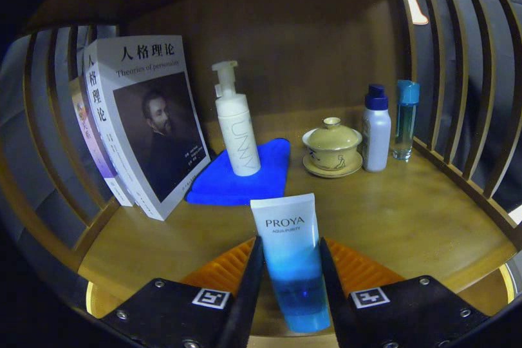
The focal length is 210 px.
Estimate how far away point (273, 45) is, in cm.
30.5
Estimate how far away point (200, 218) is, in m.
0.239
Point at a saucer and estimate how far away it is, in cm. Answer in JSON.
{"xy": [332, 174], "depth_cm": 28.1}
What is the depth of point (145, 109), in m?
0.210
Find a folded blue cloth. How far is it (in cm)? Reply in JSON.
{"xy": [240, 190], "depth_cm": 26.2}
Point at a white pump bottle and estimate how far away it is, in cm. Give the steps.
Position in the image: (237, 126)
Endpoints: (219, 122), (250, 115)
Size in the image = √((250 - 219)² + (122 - 115)²) = 32 px
Actual size ≈ 4.2 cm
Depth = focal length · actual size / size in the image = 210 · 4.2 / 32 = 27.6 cm
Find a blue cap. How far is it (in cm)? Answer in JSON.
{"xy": [376, 98], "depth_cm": 24.7}
